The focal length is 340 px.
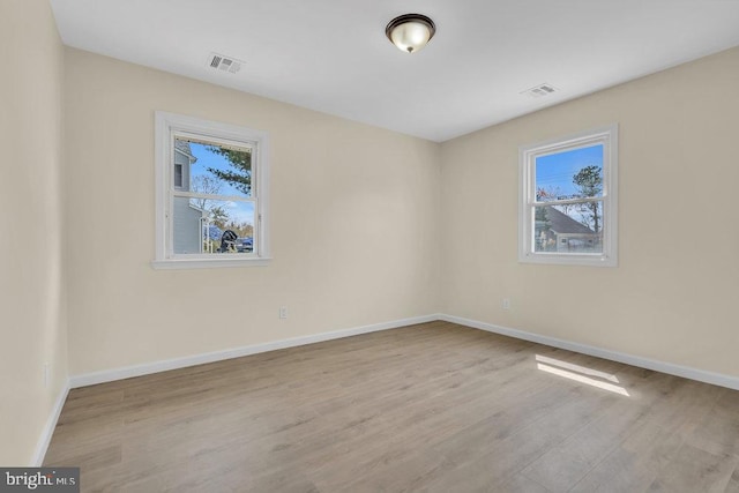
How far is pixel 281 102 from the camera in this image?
3799 millimetres

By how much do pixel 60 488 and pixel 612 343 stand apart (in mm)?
4275

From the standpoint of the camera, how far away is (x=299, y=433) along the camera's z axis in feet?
6.92

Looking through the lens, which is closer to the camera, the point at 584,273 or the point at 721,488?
the point at 721,488

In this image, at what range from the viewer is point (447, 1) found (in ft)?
7.31

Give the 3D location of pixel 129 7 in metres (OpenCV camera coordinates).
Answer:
(-1.62, -1.61, 2.31)

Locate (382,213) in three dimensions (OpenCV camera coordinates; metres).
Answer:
(0.18, -0.46, 4.70)

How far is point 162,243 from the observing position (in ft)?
10.2

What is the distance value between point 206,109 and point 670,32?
3919mm

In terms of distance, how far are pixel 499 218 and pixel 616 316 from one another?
5.62ft

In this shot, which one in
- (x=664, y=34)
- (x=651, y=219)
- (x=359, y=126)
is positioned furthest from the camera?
(x=359, y=126)

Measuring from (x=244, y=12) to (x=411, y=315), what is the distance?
13.2 ft

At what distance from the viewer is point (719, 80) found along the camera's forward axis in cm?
279

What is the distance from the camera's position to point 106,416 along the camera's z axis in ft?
7.57

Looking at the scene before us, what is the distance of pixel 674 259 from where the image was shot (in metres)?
3.03

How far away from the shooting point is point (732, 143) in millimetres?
2730

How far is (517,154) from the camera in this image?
4.28 meters

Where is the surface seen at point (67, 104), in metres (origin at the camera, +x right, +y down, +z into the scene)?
(-2.42, -1.14, 2.74)

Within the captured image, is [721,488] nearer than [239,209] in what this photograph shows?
Yes

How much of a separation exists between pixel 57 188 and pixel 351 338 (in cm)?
309

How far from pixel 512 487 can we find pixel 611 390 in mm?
1623

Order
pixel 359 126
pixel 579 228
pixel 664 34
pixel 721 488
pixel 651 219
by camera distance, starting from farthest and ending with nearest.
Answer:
pixel 359 126
pixel 579 228
pixel 651 219
pixel 664 34
pixel 721 488

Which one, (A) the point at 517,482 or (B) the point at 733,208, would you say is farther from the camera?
(B) the point at 733,208
